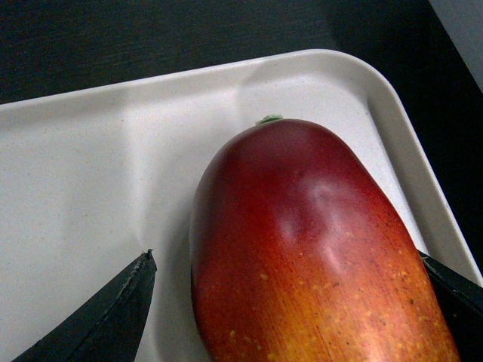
Judging by the camera view, is the beige tray @ (98, 173) within 6 in of the gripper's fingertips, straight-line? (yes/no)
yes
The dark red mango is fixed in place; which horizontal direction should the beige tray @ (98, 173) be shifted to reach it?
right
As the frame is displayed, does the dark red mango sit down or up from the beige tray @ (98, 173)?
down
If the beige tray @ (98, 173) stays put, does the dark red mango need a nudge closer to the camera or farther from the camera to meet it?
farther
